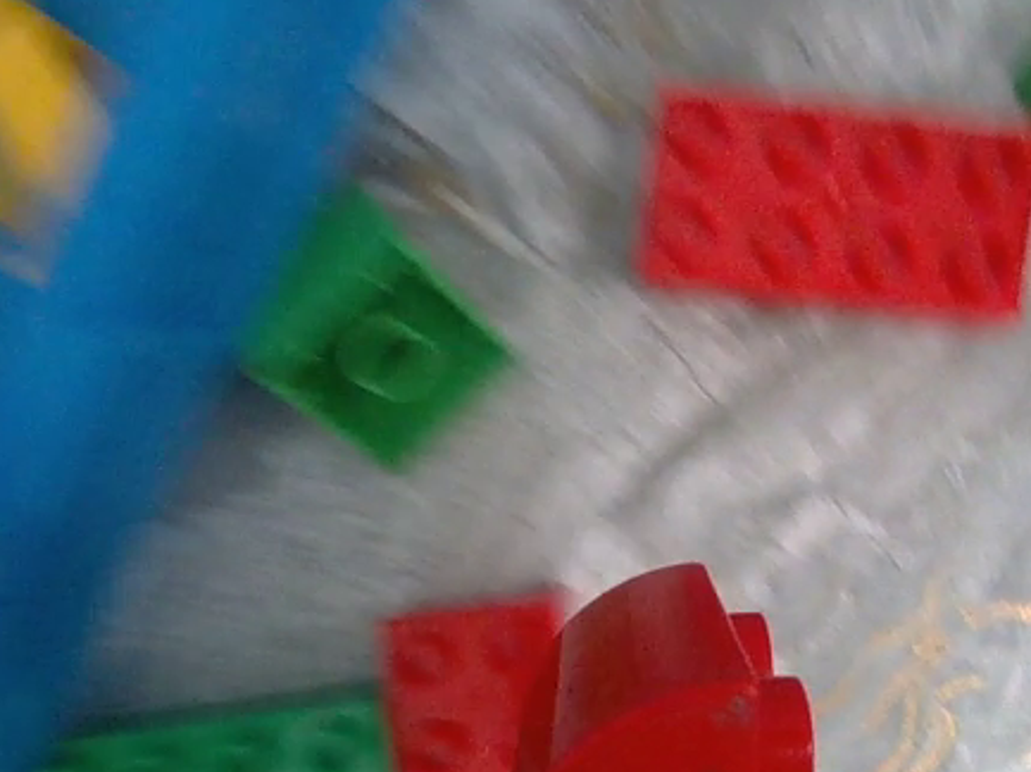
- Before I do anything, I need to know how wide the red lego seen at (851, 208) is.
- About 3.1 cm
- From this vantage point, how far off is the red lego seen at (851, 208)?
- About 15.2 cm
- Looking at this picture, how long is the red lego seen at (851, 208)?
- About 6.2 cm
